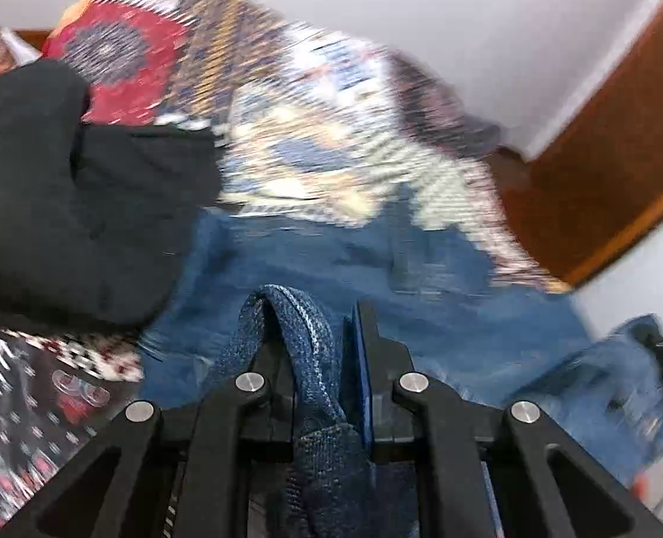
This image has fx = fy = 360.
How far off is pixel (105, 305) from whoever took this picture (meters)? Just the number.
0.168

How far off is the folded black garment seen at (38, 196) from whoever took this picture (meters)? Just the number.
0.152

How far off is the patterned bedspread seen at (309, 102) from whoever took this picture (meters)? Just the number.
0.466

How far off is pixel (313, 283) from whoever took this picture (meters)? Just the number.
0.293

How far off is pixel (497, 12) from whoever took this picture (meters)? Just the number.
1.130

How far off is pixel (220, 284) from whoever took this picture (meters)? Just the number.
0.242

